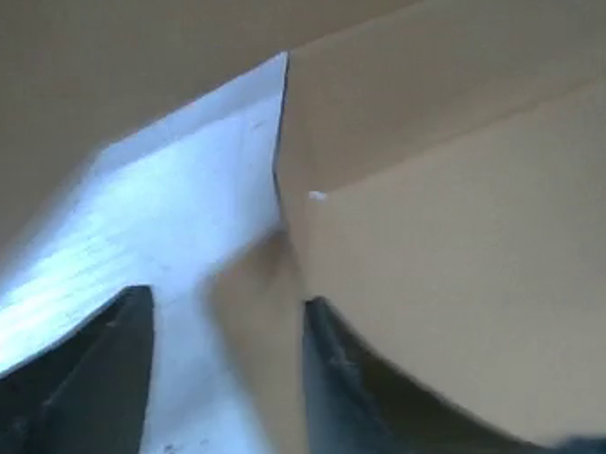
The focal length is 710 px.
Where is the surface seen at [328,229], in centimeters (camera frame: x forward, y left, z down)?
(25.3, -0.9, 0.1)

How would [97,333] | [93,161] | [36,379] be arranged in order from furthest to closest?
[93,161] → [97,333] → [36,379]

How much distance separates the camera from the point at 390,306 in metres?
0.252

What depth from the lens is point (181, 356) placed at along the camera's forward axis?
9.04 inches

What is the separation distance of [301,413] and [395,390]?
0.507ft

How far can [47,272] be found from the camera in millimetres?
219

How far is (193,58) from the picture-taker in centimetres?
23.8

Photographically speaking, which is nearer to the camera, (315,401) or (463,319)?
(315,401)

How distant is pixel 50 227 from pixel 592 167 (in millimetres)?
199

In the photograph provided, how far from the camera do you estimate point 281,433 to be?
23.7 cm

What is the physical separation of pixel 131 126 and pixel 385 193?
0.309 ft

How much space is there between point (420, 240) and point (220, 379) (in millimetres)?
87

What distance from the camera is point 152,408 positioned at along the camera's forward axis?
0.733ft

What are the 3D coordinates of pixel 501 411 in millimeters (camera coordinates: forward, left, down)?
(249, -68, 64)

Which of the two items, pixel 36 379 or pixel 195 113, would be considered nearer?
pixel 36 379

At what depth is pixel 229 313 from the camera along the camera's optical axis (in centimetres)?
23.8

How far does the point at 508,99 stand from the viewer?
0.903 feet

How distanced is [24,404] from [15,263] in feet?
0.480

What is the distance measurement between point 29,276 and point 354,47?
5.59 inches

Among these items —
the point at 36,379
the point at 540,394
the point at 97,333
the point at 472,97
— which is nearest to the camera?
the point at 36,379

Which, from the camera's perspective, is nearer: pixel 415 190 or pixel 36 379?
pixel 36 379

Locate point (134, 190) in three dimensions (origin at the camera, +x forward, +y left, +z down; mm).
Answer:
(234, 57, -12)

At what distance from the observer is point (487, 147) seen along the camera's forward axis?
0.887 feet
